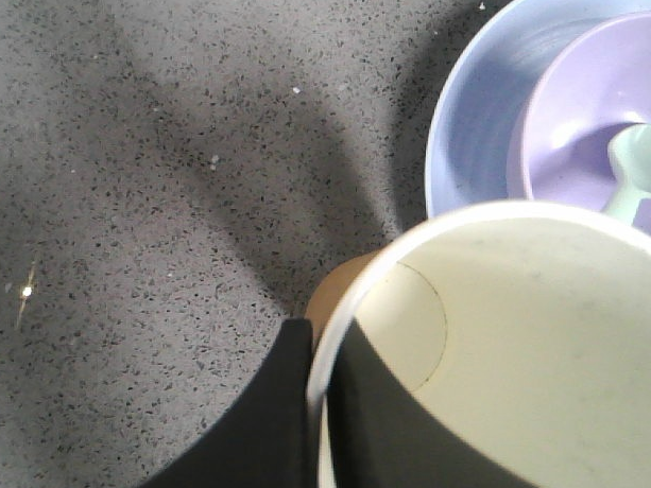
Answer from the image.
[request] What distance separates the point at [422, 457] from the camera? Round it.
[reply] 0.07 meters.
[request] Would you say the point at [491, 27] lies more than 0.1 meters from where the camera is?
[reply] Yes.
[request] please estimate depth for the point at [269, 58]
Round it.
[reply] 0.26 meters.
